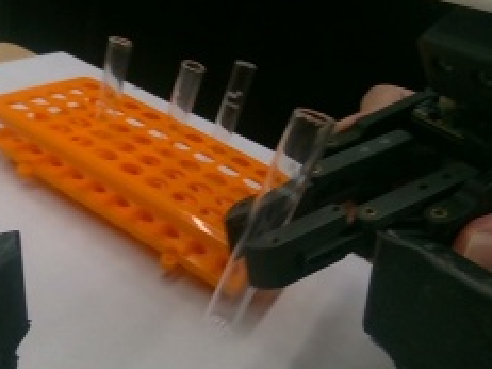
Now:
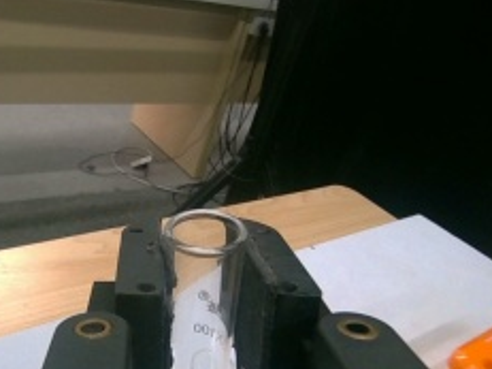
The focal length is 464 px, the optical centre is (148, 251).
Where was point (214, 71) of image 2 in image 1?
out of view
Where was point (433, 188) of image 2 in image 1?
[151, 65]
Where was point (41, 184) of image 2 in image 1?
out of view
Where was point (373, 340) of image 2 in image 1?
on the gripper
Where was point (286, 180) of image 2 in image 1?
hidden
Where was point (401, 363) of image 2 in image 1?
on the gripper
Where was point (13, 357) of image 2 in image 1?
out of view
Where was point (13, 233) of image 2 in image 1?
out of view
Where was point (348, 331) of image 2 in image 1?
on the gripper
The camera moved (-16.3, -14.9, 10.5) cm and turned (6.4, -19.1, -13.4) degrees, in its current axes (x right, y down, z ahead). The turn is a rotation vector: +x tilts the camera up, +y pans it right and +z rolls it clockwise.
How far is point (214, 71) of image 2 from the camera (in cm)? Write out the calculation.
Same point in image 1: out of view, so can't triangulate
Depth ≈ 168.6 cm
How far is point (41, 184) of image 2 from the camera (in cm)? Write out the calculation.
Same point in image 1: out of view, so can't triangulate
Depth ≈ 171.2 cm
